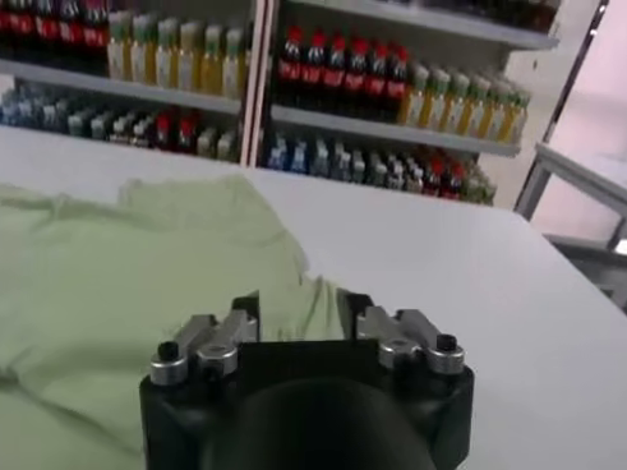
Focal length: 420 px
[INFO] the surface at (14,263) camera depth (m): 0.35
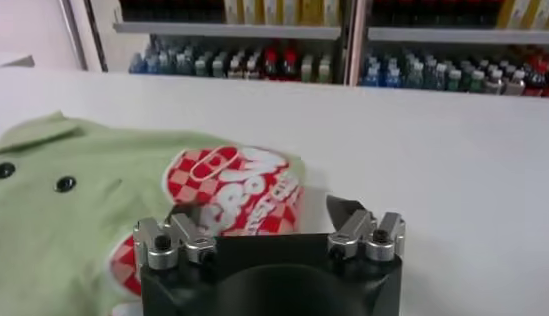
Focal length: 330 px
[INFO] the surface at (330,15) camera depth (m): 1.15
